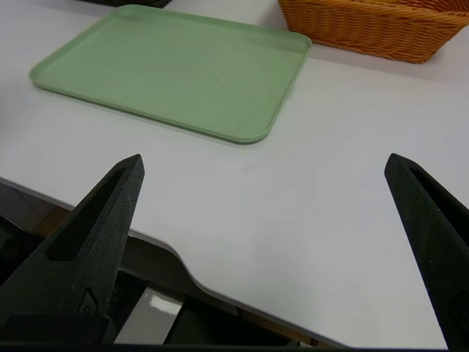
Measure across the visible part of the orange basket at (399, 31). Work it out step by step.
Physical span ~ 23.0 cm
Edge pixels: (294, 31), (458, 31)
Span in the image = 458 - 294 = 164 px
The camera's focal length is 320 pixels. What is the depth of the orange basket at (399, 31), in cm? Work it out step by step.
Depth = focal length * physical span / span in the image = 320 * 23.0 / 164 = 44.9 cm
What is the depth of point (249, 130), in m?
0.40
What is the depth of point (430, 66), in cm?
47.8
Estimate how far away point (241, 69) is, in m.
0.48
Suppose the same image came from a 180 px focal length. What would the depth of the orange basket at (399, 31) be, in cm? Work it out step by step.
Depth = focal length * physical span / span in the image = 180 * 23.0 / 164 = 25.2 cm
